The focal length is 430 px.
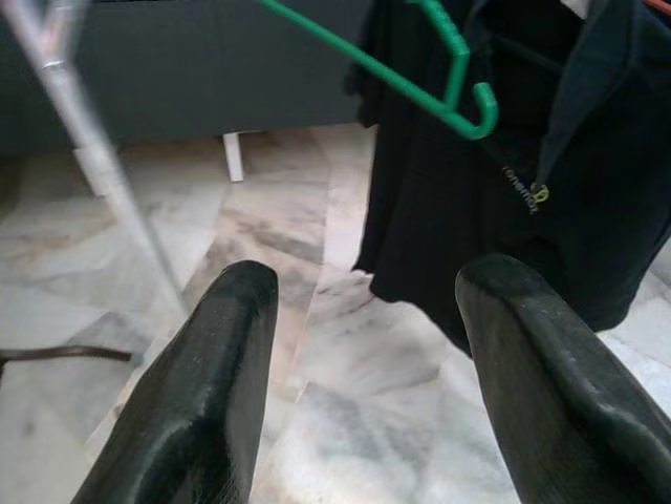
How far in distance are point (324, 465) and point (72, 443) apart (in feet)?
1.501

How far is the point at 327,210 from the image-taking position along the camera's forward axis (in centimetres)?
120.0

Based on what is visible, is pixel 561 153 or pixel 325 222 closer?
pixel 561 153

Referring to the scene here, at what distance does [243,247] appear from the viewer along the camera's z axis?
1.084m

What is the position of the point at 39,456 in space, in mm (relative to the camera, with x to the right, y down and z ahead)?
(-532, 364, 755)

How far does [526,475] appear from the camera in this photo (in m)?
0.070

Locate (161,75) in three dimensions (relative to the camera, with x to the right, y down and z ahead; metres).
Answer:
(-0.387, -0.385, 0.930)

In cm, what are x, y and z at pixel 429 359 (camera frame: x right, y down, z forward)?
(19.0, 22.7, 89.2)

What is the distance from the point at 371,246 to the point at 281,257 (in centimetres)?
39.5

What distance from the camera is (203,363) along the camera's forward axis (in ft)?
0.201

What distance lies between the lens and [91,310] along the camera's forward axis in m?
0.928

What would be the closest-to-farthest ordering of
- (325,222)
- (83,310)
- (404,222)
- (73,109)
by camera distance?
(73,109) → (404,222) → (83,310) → (325,222)

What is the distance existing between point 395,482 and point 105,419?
54.3 centimetres

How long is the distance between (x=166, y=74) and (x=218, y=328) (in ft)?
3.336

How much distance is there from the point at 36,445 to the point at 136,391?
93.1 cm

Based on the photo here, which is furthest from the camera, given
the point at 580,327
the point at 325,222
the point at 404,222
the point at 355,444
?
the point at 325,222

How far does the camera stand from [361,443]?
769mm

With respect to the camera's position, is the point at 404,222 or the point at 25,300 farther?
the point at 25,300

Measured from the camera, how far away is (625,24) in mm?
312

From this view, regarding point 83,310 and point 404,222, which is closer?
point 404,222

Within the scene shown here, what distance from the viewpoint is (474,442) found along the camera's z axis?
0.779 metres

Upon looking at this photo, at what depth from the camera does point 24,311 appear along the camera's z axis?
3.015ft

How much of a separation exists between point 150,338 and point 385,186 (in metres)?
0.607
